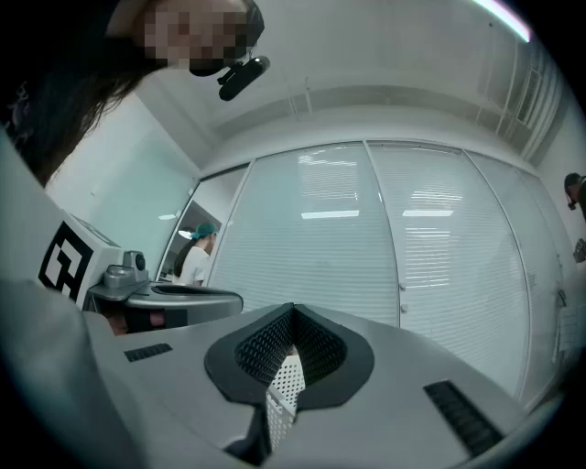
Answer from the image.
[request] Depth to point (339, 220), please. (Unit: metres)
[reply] Approximately 0.741 m
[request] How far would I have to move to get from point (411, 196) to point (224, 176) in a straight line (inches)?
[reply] Approximately 70.3 in
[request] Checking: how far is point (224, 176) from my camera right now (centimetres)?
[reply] Approximately 147.2 cm
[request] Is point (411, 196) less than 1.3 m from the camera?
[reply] Yes
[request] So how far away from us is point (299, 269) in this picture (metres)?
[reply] Approximately 0.681 m
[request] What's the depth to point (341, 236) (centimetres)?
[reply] Approximately 69.6 cm
